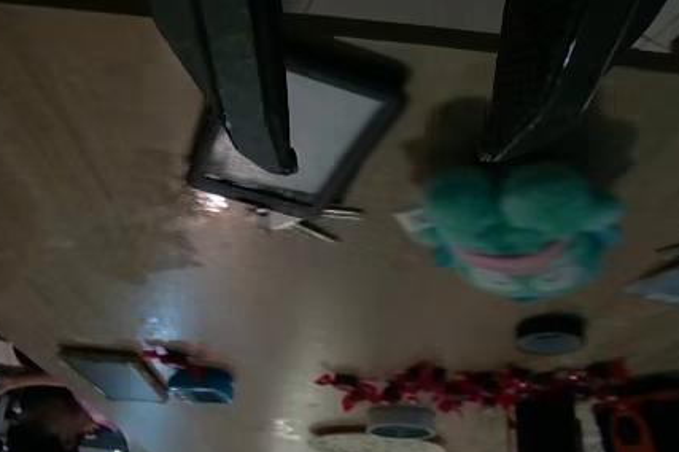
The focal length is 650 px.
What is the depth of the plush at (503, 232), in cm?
27.6
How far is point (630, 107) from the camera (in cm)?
24.5
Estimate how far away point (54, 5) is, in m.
0.221
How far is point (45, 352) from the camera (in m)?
0.608
